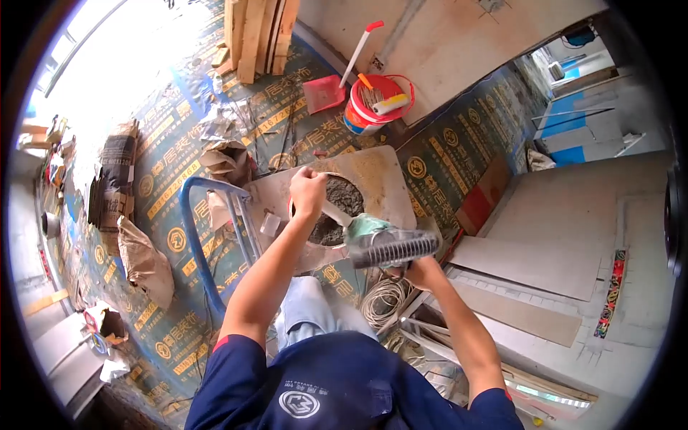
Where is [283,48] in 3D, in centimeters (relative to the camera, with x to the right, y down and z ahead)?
(-40.7, -109.0, 104.7)

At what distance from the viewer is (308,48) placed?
1338 millimetres

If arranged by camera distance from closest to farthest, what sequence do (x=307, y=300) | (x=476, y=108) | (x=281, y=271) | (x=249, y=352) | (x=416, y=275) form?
(x=249, y=352)
(x=281, y=271)
(x=416, y=275)
(x=307, y=300)
(x=476, y=108)

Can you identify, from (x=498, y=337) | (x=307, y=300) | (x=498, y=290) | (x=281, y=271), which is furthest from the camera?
(x=498, y=290)

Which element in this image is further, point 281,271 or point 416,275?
point 416,275

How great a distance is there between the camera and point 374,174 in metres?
1.254

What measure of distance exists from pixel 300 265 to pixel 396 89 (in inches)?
46.38

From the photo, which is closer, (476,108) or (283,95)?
(283,95)

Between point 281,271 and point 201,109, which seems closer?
point 281,271

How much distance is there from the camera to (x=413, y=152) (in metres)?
1.520

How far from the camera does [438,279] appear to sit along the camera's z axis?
41.5 centimetres

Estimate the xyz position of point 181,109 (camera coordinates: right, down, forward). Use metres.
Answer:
(-1.231, -0.822, 1.137)

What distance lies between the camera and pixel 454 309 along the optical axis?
382mm

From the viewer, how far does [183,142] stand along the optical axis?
1.145 m

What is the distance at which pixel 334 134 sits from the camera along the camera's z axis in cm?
138.5

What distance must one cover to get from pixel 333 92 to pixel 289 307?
137.4cm

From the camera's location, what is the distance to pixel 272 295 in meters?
0.351

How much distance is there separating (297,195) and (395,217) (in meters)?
0.966

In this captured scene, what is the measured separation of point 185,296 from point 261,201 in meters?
0.896

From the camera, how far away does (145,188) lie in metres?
1.033

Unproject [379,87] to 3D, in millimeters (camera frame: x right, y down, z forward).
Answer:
(187, -764, 1104)

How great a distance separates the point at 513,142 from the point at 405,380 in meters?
2.587

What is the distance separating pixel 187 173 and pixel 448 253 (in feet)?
6.319
